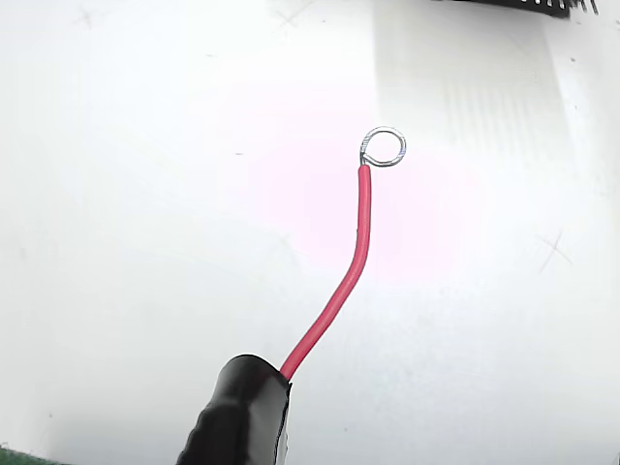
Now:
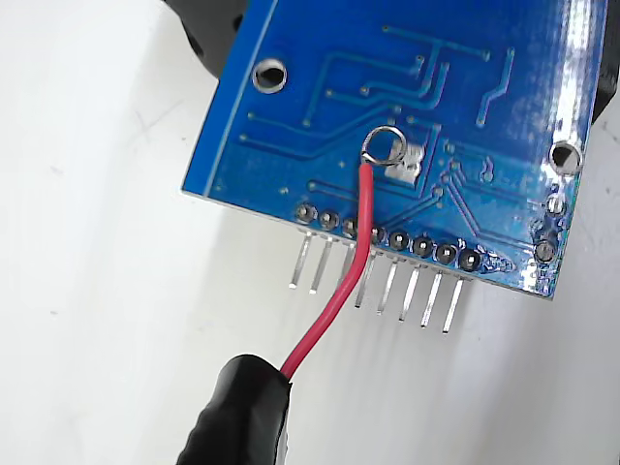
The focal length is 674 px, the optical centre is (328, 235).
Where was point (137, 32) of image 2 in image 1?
out of view
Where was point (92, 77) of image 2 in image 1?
out of view
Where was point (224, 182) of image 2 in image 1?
out of view
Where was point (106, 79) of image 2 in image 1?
out of view
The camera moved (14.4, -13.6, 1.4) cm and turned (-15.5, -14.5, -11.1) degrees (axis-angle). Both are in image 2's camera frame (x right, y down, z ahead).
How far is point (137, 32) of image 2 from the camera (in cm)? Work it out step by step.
Match in image 1: out of view, so can't triangulate
Depth by eye ≈ 25.5 cm
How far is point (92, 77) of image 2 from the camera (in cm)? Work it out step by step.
Match in image 1: out of view, so can't triangulate
Depth by eye ≈ 25.4 cm
